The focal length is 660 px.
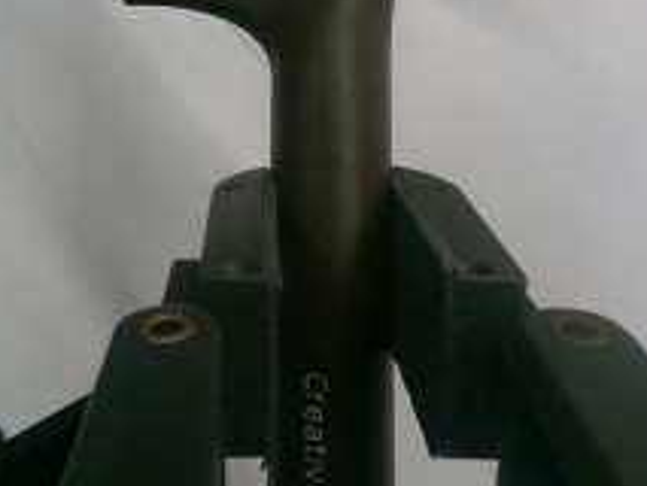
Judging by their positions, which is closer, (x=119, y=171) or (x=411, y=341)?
(x=411, y=341)

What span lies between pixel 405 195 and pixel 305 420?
31 millimetres

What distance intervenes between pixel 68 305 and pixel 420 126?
13.8cm

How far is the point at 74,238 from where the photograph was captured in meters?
0.207

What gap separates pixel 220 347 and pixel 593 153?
21.6 centimetres

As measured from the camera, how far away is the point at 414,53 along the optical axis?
0.262m

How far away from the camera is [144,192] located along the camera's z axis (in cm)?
21.8

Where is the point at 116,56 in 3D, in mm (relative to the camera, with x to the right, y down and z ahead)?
(-79, -72, 244)

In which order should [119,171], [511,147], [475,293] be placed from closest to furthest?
[475,293] < [119,171] < [511,147]

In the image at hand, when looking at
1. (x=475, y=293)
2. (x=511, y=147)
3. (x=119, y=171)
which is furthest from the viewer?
(x=511, y=147)

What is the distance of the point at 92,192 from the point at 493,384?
173 mm

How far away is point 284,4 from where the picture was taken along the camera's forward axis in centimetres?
8.7

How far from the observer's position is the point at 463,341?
74mm

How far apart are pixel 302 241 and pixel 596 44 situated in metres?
0.238

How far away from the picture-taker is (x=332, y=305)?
0.275 ft

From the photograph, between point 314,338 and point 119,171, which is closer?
point 314,338

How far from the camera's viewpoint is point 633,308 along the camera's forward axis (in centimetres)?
22.0

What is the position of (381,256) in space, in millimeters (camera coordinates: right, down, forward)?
(7, 2, 87)

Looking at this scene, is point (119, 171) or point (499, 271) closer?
point (499, 271)

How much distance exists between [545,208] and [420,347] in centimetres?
16.9

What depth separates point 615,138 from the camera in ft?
0.830

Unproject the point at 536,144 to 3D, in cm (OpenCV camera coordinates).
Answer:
(7.7, -3.7, 24.7)

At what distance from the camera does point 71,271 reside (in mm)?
202
